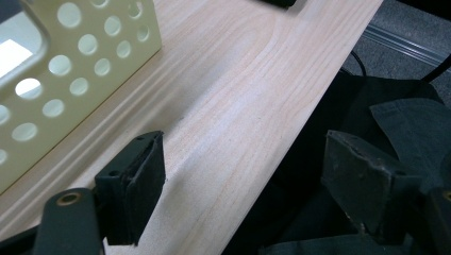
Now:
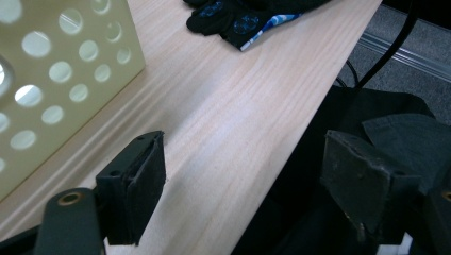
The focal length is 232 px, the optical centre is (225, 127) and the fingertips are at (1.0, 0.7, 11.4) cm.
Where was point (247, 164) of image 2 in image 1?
[254, 146]
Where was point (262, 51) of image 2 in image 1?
[273, 33]
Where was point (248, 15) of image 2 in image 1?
out of view
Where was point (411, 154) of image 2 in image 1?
[418, 137]
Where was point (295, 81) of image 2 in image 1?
[306, 61]
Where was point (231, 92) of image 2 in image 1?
[244, 71]
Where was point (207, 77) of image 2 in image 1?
[222, 56]
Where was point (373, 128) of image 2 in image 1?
[381, 112]
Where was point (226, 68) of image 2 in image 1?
[238, 49]
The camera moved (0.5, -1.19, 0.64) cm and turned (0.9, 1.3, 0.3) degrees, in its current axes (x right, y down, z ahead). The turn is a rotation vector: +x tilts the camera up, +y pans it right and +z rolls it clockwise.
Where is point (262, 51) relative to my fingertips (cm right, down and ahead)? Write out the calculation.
Same point in image 1: (273, 33)
Lens distortion: small
With the camera's turn undone = (273, 33) rotated by (-0.9, -1.3, -0.3) degrees = (267, 37)
Parallax in y = 37 − 51 = -14 px
Pixels from centre = 37 − 127 = -90 px
Depth = (focal length × move down − pixels from centre × move ahead) / parallax = (232 × (-1.19) − (-90) × 0.64) / (-14) = (-276.08 − (-57.6)) / (-14) = -218.48 / (-14) = 15.6 cm
Right of the camera = (x − centre x) × depth / focal length = (262 − 225) × 15.6 / 232 = 2.5 cm
Down from the camera = (y − centre y) × depth / focal length = (51 − 127) × 15.6 / 232 = -5.1 cm
Offset = (right, down, depth) − fingertips = (2.5, -5.1, 15.6) − (1.0, 0.7, 11.4) = (1.5, -5.8, 4.2) cm
Between the fingers? no
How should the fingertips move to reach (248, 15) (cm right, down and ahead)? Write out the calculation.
Same point in image 1: out of view, so can't triangulate
Depth by eye ≈ 15.8 cm
Right of the camera = (x − centre x) × depth / focal length = (248 − 225) × 15.8 / 232 = 1.6 cm
Down from the camera = (y − centre y) × depth / focal length = (15 − 127) × 15.8 / 232 = -7.6 cm
Offset = (right, down, depth) − fingertips = (1.6, -7.6, 15.8) − (1.0, 0.7, 11.4) = (0.6, -8.3, 4.4) cm
Between the fingers? no
